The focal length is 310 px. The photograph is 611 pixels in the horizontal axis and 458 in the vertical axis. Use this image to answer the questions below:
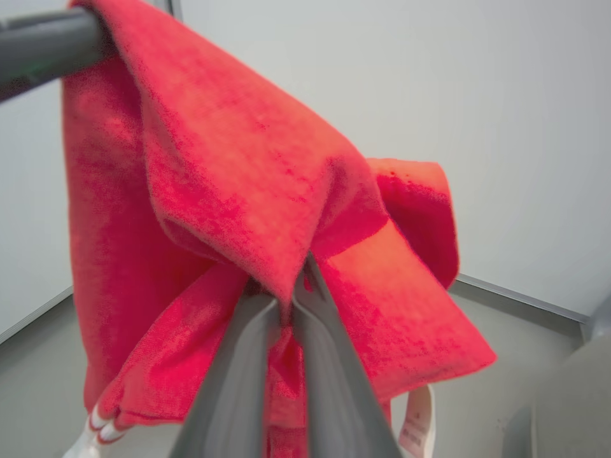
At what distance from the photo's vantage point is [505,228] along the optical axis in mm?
604

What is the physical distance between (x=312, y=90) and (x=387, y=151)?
18.9 cm

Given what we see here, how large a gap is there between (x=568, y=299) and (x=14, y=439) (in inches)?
39.29

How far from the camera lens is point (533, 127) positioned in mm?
505

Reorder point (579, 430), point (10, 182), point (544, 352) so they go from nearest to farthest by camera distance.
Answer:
point (579, 430) → point (10, 182) → point (544, 352)

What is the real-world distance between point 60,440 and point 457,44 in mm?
876

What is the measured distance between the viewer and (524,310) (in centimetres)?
72.7

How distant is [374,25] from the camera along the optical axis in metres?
0.516

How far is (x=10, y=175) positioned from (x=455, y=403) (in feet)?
2.712

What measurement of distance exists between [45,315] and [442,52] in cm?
91.7

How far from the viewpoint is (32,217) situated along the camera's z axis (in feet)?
1.603

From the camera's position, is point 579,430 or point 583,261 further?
point 583,261

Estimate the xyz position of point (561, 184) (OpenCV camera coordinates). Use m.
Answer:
(0.408, -0.071, 0.529)

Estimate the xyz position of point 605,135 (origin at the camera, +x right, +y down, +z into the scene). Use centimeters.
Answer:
(43.1, -13.4, 47.2)

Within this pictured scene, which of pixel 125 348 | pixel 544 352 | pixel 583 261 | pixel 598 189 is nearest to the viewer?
pixel 125 348

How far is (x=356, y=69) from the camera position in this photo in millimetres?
566

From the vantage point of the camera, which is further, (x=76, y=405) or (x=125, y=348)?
(x=76, y=405)

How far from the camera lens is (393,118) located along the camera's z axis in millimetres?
585

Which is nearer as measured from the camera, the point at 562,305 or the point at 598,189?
the point at 598,189

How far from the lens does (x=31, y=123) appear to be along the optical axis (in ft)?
1.465

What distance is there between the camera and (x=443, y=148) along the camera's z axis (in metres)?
0.576

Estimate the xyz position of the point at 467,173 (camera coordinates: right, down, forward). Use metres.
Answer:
(0.287, -0.098, 0.583)

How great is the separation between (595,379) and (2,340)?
88.7 cm
